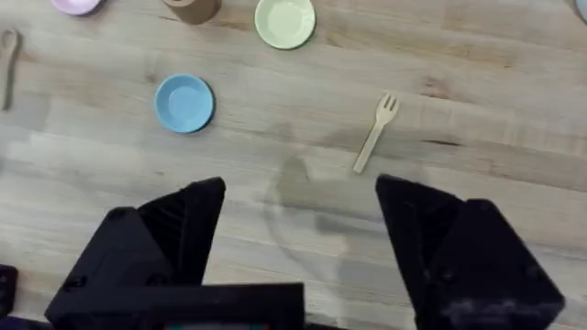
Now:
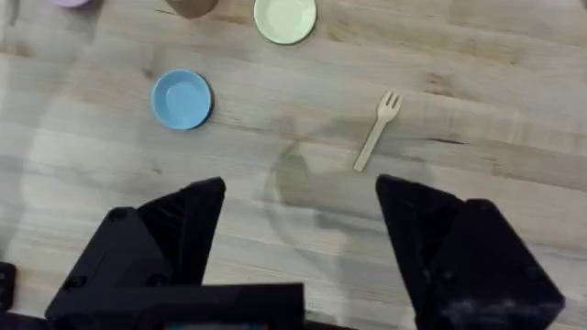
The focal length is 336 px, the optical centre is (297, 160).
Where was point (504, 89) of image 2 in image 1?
[499, 92]
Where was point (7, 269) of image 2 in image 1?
[9, 272]
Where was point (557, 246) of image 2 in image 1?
[555, 246]
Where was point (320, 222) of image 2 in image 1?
[320, 223]
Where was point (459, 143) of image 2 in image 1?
[455, 145]
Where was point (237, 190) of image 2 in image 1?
[237, 192]
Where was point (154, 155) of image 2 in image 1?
[156, 158]
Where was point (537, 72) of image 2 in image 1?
[530, 76]
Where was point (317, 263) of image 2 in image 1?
[317, 265]
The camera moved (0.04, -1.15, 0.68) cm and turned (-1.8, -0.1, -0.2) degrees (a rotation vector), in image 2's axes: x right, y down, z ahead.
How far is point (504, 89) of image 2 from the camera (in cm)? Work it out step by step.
In image 1: (499, 92)
Lens distortion: small
With the camera's turn undone = (499, 92) rotated by (1.8, 0.1, 0.2) degrees = (501, 82)
Parallax in y = 82 − 89 = -7 px, too small to triangulate
Depth by eye ≈ 43.6 cm
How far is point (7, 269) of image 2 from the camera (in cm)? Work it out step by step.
In image 1: (9, 272)
Lens distortion: small
With the camera's turn undone = (9, 272) rotated by (1.8, 0.1, 0.2) degrees = (12, 259)
Parallax in y = 259 − 269 = -10 px
Pixels from centre = 259 − 160 = 99 px
Depth = (focal length × move down − pixels from centre × move ahead) / parallax = (336 × (-1.15) − 99 × 0.68) / (-10) = (-386.4 − 67.32) / (-10) = -453.72 / (-10) = 45.4 cm
